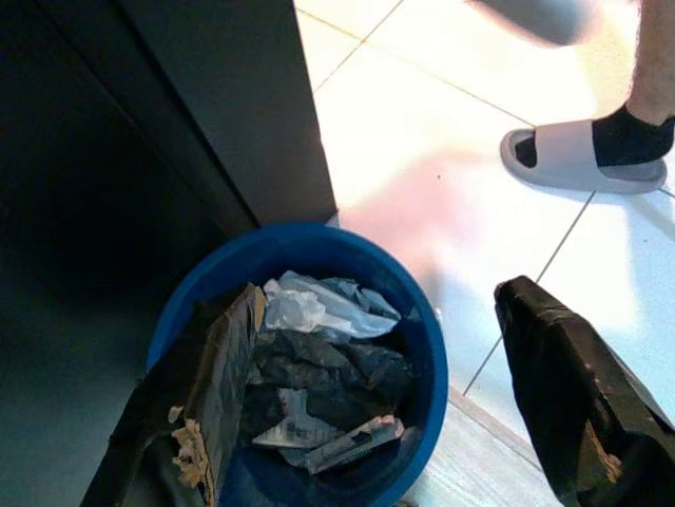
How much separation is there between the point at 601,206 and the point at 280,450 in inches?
24.27

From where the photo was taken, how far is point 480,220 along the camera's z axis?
0.71 m

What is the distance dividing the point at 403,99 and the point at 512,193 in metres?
0.27

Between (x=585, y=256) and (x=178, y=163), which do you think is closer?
(x=178, y=163)

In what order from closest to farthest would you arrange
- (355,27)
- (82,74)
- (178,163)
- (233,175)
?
(82,74) → (178,163) → (233,175) → (355,27)

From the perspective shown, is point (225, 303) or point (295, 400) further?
point (295, 400)

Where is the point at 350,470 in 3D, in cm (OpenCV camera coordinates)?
(1.5, 26.3, 50.2)

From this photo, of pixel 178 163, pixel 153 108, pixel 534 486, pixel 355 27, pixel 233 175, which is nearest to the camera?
pixel 153 108

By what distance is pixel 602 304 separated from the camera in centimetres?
63.9

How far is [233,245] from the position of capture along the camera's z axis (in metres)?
0.45

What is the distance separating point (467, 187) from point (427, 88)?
22.5 centimetres

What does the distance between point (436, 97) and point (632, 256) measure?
0.43 m

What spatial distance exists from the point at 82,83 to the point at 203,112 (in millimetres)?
111

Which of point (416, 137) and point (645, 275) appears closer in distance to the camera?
point (645, 275)

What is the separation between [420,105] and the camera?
80.3 cm

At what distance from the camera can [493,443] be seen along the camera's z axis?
1.936ft

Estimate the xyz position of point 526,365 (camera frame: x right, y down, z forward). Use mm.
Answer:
(38, 24, 86)

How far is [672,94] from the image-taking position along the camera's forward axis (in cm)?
55.9

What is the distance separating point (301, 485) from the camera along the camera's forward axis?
0.49 meters

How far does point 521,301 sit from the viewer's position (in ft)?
0.29

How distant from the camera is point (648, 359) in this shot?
0.61 meters

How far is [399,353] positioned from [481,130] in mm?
472

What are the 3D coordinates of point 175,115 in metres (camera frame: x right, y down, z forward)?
(-0.132, -0.108, 0.345)
